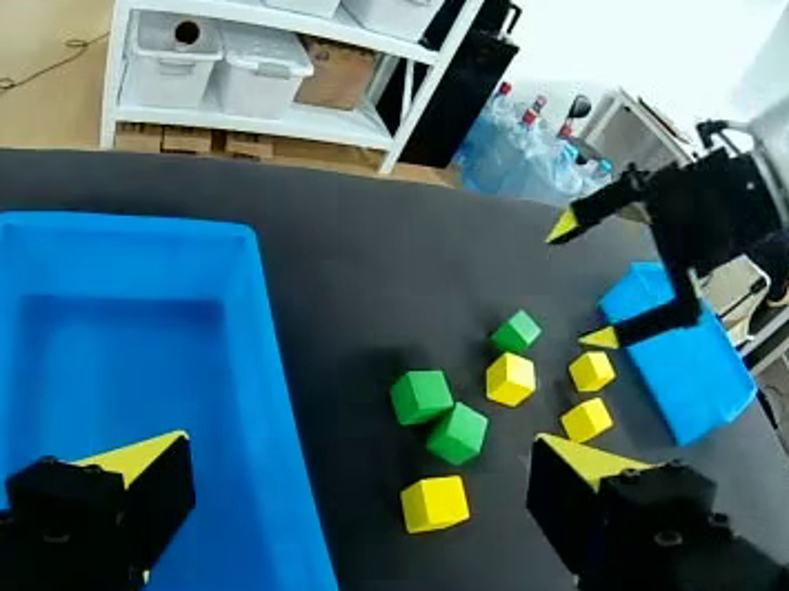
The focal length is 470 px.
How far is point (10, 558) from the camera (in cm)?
4.7
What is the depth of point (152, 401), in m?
0.259
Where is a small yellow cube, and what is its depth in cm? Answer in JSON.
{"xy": [587, 421], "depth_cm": 35.9}
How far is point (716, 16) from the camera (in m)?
2.167
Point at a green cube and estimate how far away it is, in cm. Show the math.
Pixel: (418, 394)
Opposite edges: (394, 405), (448, 385)
Apparent span = √((448 − 394)² + (405 − 385)²) = 58 px
Real span ≈ 4.1 cm
Distance = focal length × real span ÷ apparent span = 470 × 4.1 ÷ 58 = 33.2 cm
